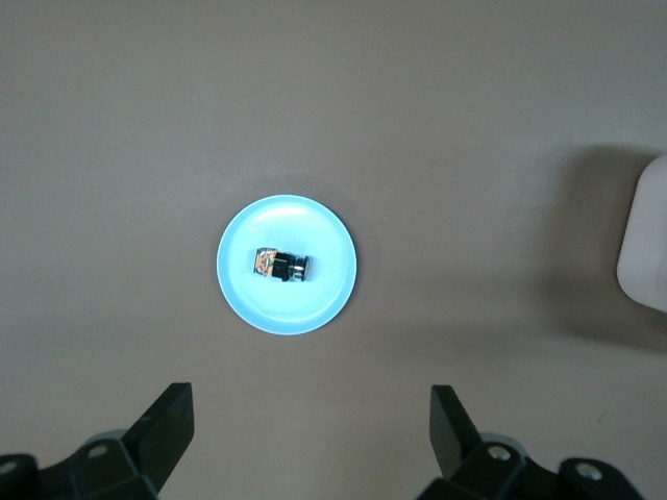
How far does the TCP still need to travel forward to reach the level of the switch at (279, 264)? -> 0.358 meters
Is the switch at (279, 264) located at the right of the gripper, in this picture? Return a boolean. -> false
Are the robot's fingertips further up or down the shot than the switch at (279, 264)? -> down
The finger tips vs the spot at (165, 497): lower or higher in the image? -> higher
